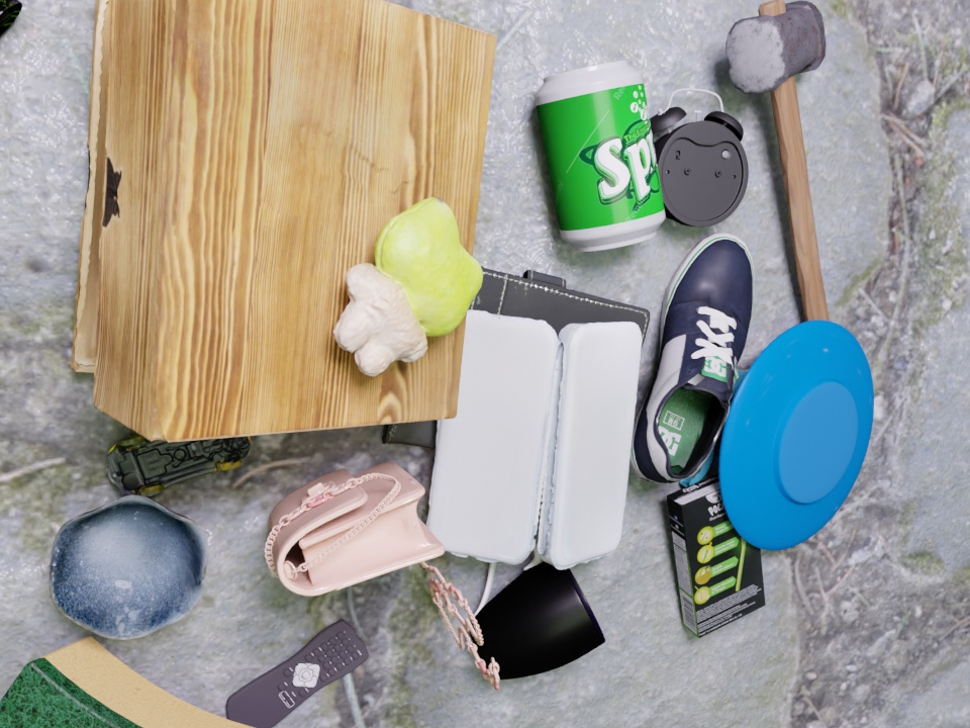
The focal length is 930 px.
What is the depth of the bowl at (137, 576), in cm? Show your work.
Edges: (49, 567), (205, 567)
True size: about 11.8 cm
Size in the image = 205 - 49 = 156 px
Depth = focal length * true size / size in the image = 930 * 11.8 / 156 = 70.3 cm
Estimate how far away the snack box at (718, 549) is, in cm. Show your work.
Edges: (707, 478), (725, 625)
True size: about 14.1 cm
Size in the image = sqrt((725 - 707)^2 + (625 - 478)^2) = 148 px
Depth = focal length * true size / size in the image = 930 * 14.1 / 148 = 88.6 cm
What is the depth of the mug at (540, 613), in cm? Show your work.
Edges: (479, 652), (585, 598)
True size: about 10.4 cm
Size in the image = sqrt((585 - 479)^2 + (652 - 598)^2) = 119 px
Depth = focal length * true size / size in the image = 930 * 10.4 / 119 = 81.3 cm
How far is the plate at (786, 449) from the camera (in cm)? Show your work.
Edges: (832, 322), (757, 548)
True size: about 22.4 cm
Size in the image = sqrt((832 - 757)^2 + (548 - 322)^2) = 238 px
Depth = focal length * true size / size in the image = 930 * 22.4 / 238 = 87.5 cm
